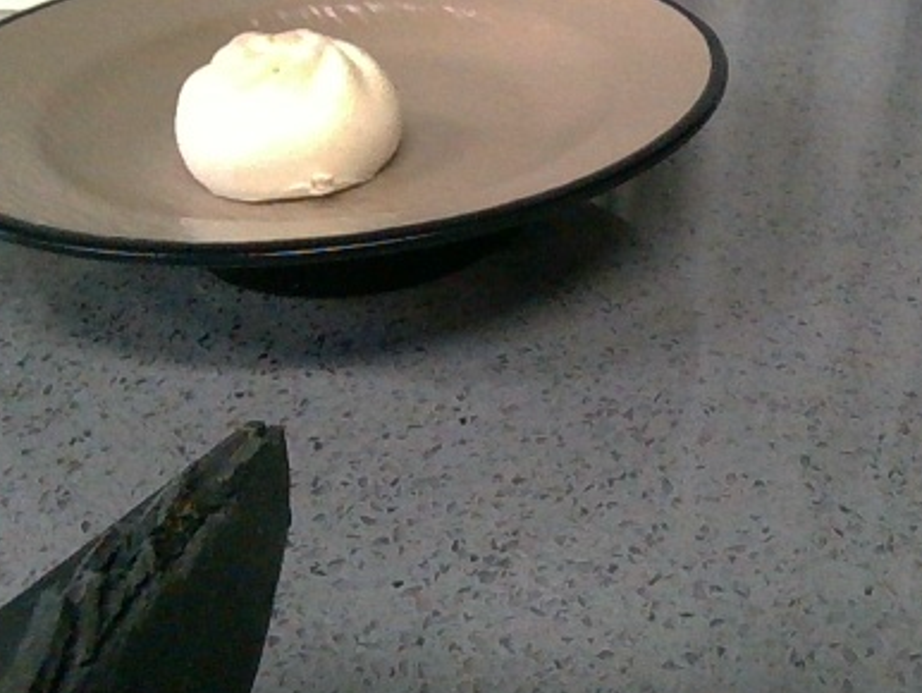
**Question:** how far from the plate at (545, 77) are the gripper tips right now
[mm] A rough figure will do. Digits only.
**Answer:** 229

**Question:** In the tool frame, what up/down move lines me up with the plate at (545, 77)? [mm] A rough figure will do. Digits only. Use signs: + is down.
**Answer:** 42

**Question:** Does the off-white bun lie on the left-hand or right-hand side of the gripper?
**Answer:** left

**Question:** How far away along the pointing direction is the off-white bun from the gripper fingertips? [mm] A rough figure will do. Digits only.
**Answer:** 143

